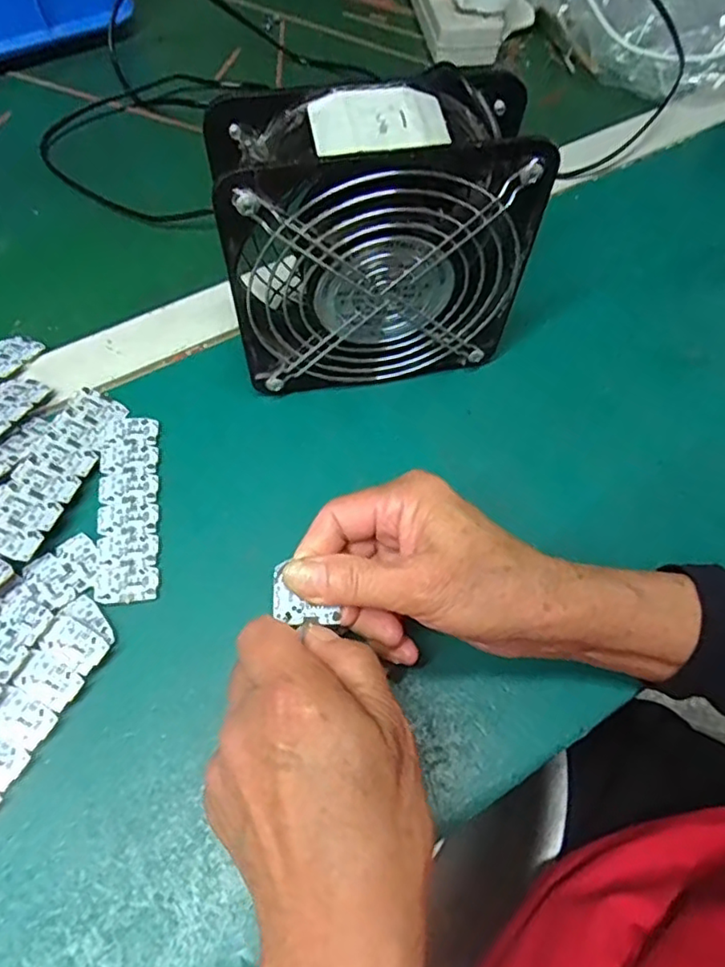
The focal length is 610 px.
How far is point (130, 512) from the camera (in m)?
0.32
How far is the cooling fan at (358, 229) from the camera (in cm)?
31.7
